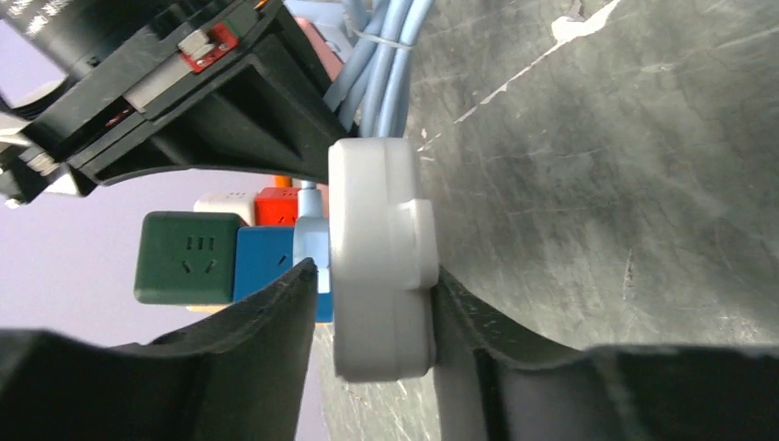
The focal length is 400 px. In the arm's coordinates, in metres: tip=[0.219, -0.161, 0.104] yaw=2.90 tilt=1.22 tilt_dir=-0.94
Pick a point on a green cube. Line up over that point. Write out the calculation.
Green cube: at (185, 271)
Where the gripper would land: (557, 240)
Offset right in the picture ≈ -0.133 m
Offset up in the picture ≈ -0.037 m
Picture right, in the arm's axes = (cos(yaw), sin(yaw)) = (cos(2.90), sin(2.90)) = (-0.971, 0.239)
Picture up, in the arm's axes = (-sin(yaw), cos(yaw)) = (-0.239, -0.971)
Move = offset right * picture right + offset up * picture up = -0.133 * (-0.971, 0.239) + (-0.037) * (-0.239, -0.971) = (0.138, 0.004) m
Target = tip + move = (0.219, -0.161) + (0.138, 0.004) = (0.357, -0.157) m
Distance to move = sqrt(0.138^2 + 0.004^2) = 0.138 m
Lined up before moving (within 0.02 m)? 0.138 >= 0.02, so no
